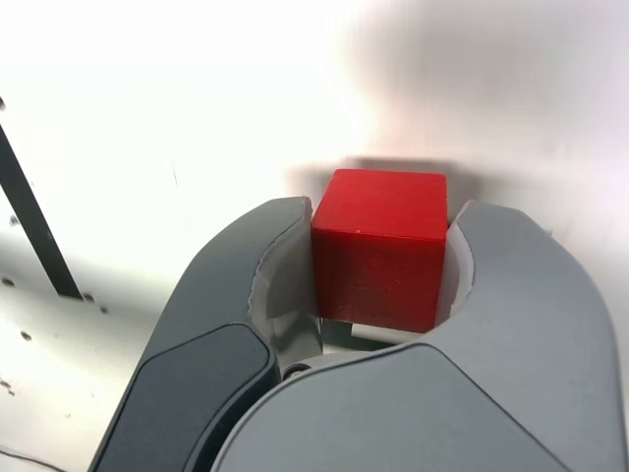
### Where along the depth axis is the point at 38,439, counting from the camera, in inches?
Somewhere near 18.1 in.

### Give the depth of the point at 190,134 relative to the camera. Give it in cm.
Roughly 17.2 cm.

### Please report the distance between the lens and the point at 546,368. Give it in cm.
About 5.7 cm.

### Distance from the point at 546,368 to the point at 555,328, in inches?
Just about 0.4 in.

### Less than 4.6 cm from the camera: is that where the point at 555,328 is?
No.

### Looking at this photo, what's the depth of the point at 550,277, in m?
Around 0.073 m.

